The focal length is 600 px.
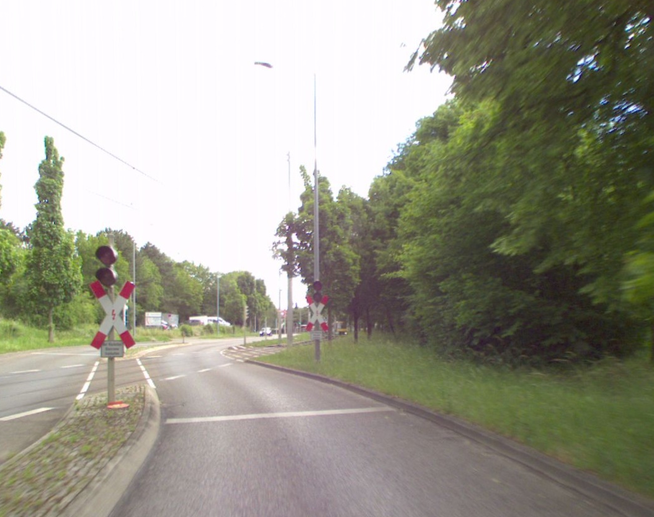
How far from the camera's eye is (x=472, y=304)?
1697cm

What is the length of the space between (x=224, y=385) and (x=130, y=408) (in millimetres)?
5723

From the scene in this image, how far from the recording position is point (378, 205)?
39230mm

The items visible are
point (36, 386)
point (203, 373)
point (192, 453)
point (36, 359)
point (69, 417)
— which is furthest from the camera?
point (36, 359)

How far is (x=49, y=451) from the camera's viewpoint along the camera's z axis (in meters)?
6.43

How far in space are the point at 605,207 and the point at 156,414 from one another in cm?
816

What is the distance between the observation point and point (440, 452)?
22.7ft

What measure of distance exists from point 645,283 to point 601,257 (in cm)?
570

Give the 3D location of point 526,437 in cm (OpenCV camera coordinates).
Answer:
(226, 204, 688)

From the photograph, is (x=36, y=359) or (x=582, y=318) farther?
(x=36, y=359)

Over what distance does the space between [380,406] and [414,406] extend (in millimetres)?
830

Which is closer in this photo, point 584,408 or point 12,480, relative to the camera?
point 12,480

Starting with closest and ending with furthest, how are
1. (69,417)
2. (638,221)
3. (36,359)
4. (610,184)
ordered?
(638,221)
(69,417)
(610,184)
(36,359)

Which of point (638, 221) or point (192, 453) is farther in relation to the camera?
point (192, 453)

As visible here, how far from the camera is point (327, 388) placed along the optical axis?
47.4 ft

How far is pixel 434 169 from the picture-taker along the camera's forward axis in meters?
8.65

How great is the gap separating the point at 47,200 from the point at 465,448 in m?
37.2

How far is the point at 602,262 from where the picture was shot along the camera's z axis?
10.0 meters

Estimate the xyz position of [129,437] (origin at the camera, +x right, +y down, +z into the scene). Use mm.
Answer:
(-2598, 2321, 7516)

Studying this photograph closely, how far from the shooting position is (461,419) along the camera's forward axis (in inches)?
331

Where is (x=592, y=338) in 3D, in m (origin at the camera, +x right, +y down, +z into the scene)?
(6.92, 2.14, 16.20)

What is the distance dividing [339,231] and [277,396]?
15.9 metres

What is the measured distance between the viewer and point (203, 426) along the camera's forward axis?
354 inches
